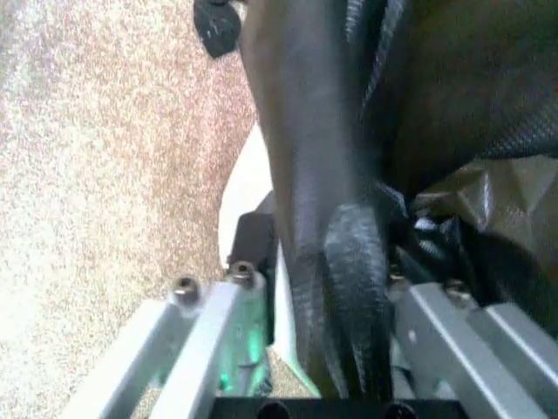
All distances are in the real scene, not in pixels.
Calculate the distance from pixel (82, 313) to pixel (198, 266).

My estimate is 12.0 centimeters.

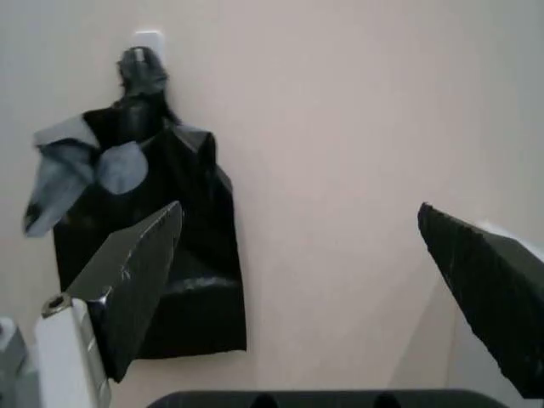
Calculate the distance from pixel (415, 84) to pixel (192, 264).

My estimate is 44.6 centimeters.

